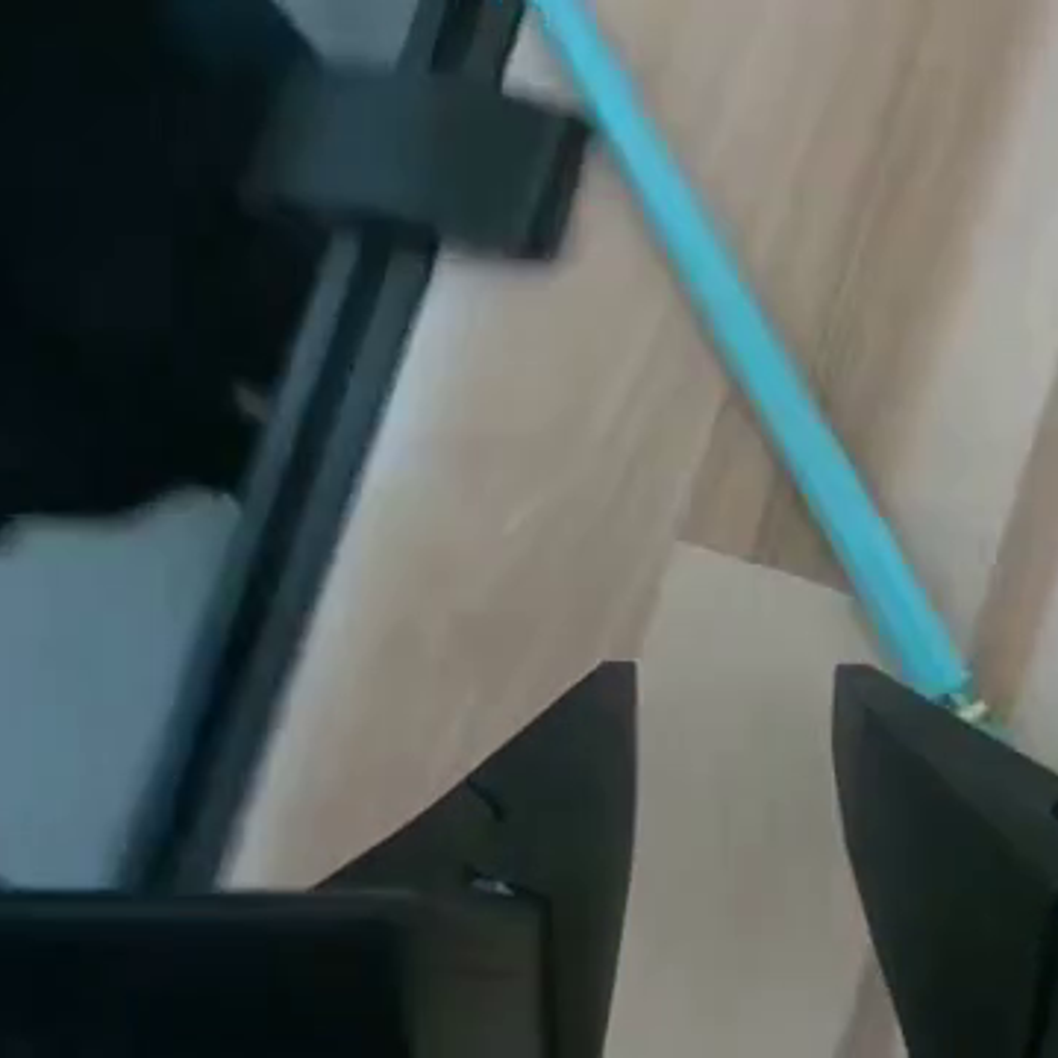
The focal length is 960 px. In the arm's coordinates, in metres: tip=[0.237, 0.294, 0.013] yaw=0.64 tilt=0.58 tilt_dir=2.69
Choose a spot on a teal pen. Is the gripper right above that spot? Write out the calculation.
Teal pen: pixel (900, 612)
Going straight down, the gripper lands at: (777, 692)
Error right in the picture ≈ 0.018 m
Error up in the picture ≈ 0.010 m
Picture right, in the arm's axes = (cos(yaw), sin(yaw)) = (cos(0.64), sin(0.64)) = (0.802, 0.597)
Picture up, in the arm's axes = (-sin(yaw), cos(yaw)) = (-0.597, 0.802)
Move = error right × picture right + error up × picture up = 0.018 × (0.802, 0.597) + 0.010 × (-0.597, 0.802) = (0.008, 0.019) m
Goal = tip + move = (0.237, 0.294) + (0.008, 0.019) = (0.245, 0.313) m
Distance to move = √(0.008² + 0.019²) = 0.021 m
Lined up (within 0.02 m)? 0.021 ≥ 0.02, so no
